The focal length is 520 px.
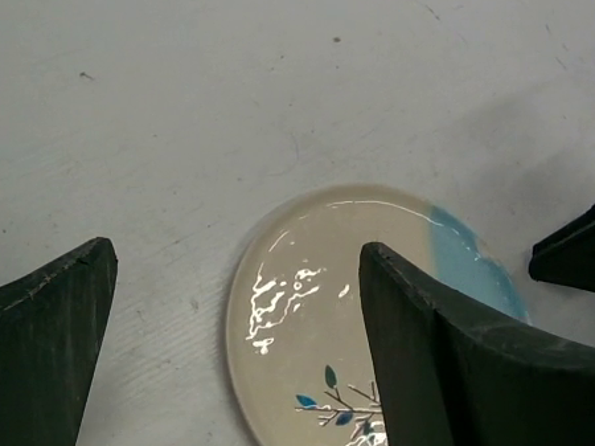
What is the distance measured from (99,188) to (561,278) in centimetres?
29.9

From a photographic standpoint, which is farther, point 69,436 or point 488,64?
point 488,64

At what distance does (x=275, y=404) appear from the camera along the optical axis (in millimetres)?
310

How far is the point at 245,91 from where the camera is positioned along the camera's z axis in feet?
1.27

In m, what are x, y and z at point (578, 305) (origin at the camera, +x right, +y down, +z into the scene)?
(0.207, 0.060, 0.404)

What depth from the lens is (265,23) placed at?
41.9cm

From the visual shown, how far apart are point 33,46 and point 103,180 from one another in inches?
4.60

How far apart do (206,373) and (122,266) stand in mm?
82

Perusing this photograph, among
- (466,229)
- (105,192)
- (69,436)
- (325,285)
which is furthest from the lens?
(466,229)

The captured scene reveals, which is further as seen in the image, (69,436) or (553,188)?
(553,188)

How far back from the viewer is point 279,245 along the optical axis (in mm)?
348

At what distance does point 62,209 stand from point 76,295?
0.22 m

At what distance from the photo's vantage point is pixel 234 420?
0.30m

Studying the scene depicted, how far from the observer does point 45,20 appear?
1.173ft

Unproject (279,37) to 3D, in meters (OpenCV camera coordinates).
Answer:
(-0.015, -0.152, 0.417)

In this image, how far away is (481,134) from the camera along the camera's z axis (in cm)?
44.3

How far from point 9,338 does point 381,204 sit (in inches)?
12.61

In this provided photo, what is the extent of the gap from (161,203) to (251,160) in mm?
72

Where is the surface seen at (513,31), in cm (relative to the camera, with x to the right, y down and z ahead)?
(20.9, -18.6, 50.8)

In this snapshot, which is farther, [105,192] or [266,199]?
[266,199]

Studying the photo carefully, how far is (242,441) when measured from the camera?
29.8 cm

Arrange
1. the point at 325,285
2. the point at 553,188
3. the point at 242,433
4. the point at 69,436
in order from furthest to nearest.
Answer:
the point at 553,188, the point at 325,285, the point at 242,433, the point at 69,436

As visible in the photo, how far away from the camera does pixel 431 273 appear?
37.1cm
